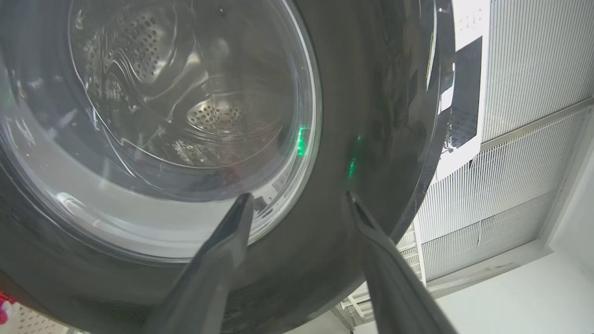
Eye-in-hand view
greater camera distance (the spot at 511,56, the spot at 468,149)	the spot at 511,56
true distance the spot at 511,56 to the spot at 468,149	1428 mm
